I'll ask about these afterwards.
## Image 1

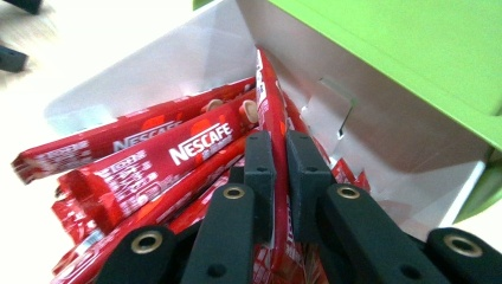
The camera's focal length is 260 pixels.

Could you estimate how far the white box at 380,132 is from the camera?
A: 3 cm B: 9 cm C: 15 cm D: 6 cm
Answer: C
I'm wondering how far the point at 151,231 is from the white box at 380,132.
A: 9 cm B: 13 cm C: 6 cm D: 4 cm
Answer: B
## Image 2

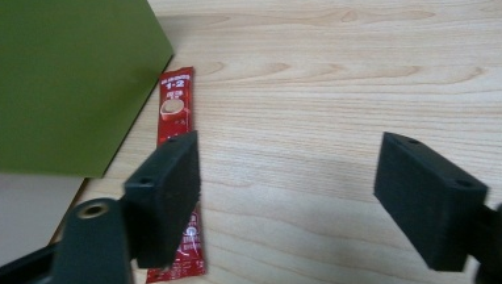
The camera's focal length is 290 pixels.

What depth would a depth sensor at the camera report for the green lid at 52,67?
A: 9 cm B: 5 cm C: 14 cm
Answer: C
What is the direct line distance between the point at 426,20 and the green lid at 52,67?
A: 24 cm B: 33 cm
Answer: A
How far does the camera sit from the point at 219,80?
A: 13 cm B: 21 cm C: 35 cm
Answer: B
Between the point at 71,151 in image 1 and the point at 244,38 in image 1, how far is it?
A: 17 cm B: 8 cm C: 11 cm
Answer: C
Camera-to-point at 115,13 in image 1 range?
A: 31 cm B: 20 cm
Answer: A
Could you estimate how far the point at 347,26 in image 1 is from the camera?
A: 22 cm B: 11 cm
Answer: B
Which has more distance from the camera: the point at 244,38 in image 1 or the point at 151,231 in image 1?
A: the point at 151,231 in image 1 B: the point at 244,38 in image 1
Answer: B
